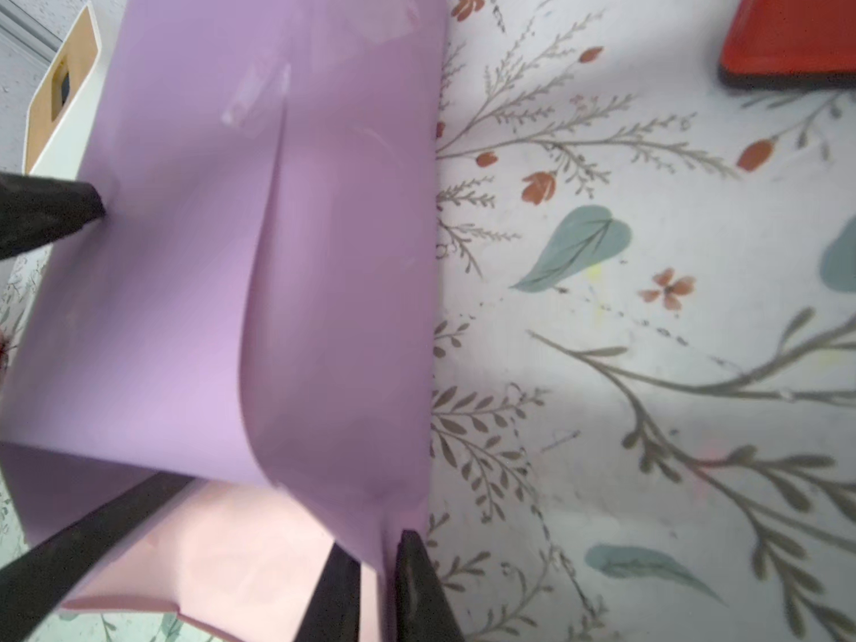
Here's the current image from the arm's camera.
Query: Would you say the end effector should go up or down, in its camera view, to point directly at the lilac paper @ (258, 165)? Return JSON.
Result: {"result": "up"}
Query: Robot, how far forward along the tool axis is the lilac paper @ (258, 165) from your fingertips in cm? Return JSON.
Result: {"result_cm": 2.3}
Query: how far is the lilac paper @ (258, 165) off the gripper centerline, left or right in cm? Return JSON. Count right as positive.
Result: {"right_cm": -2.6}
